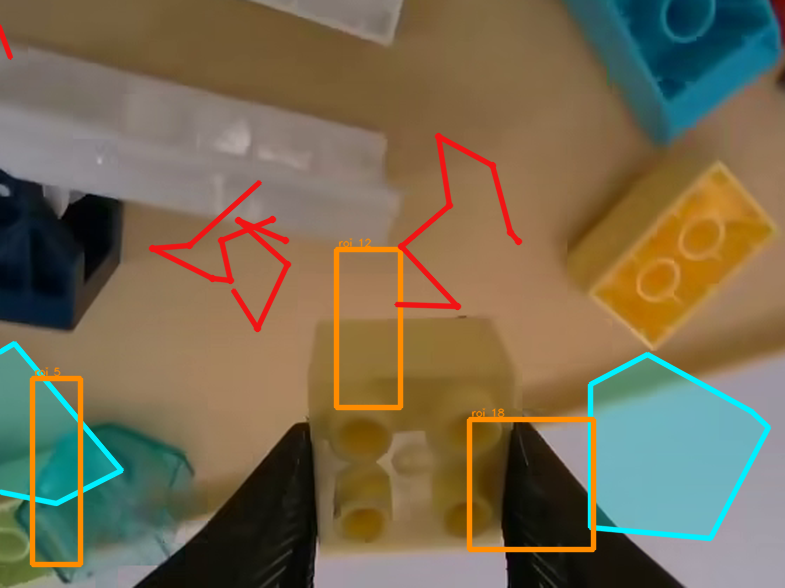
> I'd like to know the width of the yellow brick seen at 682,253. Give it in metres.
0.048 m.
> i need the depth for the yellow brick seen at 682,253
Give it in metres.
0.153 m.
